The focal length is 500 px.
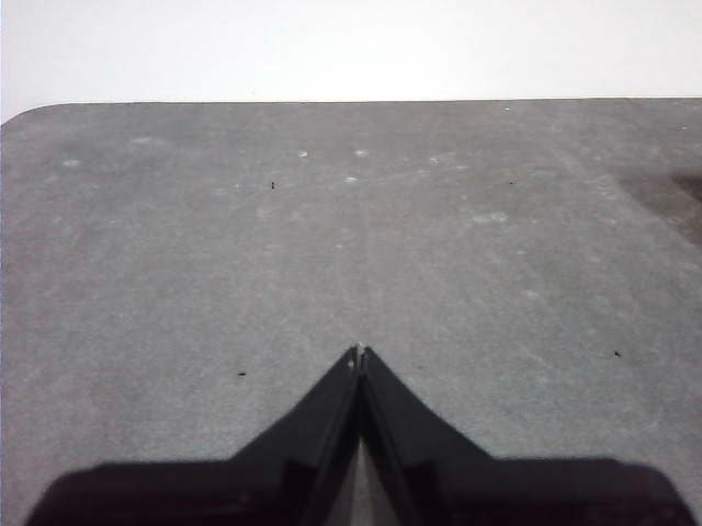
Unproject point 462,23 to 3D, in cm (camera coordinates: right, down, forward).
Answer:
(13.5, -31.6, 65.7)

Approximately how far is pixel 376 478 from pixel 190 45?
673 mm

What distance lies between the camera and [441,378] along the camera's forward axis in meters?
0.275

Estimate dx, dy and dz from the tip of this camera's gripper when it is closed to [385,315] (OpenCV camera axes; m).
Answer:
(0.017, 0.006, 0.186)

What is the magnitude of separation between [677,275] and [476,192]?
0.582ft

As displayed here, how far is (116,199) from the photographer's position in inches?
17.42

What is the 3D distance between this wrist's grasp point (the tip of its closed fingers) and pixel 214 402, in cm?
15.3

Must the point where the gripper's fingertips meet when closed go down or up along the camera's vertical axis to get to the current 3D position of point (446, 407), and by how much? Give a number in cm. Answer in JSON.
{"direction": "down", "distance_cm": 4.8}

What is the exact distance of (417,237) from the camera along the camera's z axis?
1.311ft

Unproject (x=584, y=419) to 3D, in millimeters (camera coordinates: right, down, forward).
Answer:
(114, 79, 254)

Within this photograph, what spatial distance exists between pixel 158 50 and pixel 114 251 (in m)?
0.388

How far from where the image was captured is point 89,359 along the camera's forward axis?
0.923ft

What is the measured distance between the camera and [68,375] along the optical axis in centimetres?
27.2

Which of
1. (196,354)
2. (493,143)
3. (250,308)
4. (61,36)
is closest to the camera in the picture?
(196,354)

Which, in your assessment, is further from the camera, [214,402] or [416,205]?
[416,205]

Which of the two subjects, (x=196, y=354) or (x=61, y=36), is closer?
(x=196, y=354)

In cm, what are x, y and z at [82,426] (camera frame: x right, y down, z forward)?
(-13.5, 8.0, 24.5)

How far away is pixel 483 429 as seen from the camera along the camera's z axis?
24.8cm

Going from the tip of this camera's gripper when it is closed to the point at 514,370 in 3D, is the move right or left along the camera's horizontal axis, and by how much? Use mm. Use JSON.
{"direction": "right", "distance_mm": 88}

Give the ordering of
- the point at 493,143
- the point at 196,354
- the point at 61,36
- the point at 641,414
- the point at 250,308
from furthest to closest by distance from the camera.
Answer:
the point at 61,36
the point at 493,143
the point at 250,308
the point at 196,354
the point at 641,414

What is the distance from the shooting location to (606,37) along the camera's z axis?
2.231ft

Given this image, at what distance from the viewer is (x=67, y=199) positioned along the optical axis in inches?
17.35

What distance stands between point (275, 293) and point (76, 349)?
0.395 feet

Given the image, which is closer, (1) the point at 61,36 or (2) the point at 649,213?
(2) the point at 649,213

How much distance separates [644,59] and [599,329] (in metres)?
0.567

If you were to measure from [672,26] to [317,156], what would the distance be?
53.4 centimetres

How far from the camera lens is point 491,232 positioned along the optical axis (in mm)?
408
